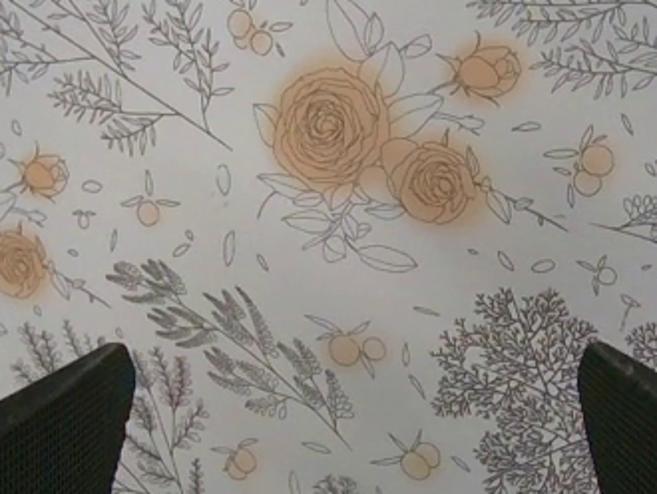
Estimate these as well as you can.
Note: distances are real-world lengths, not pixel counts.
Distance (point [311, 251], point [116, 246]) ... 3.1 inches
point [650, 178] vs point [311, 251] farther ... point [311, 251]
point [116, 246] depth estimate ... 11.8 inches
point [291, 90] distance to camera ... 10.7 inches
point [78, 277] depth from viewpoint ... 12.1 inches
depth of point [235, 46] ... 10.8 inches
measured depth of point [241, 271] ... 11.2 inches
3D dist point [291, 90] to point [241, 271] ... 2.6 inches
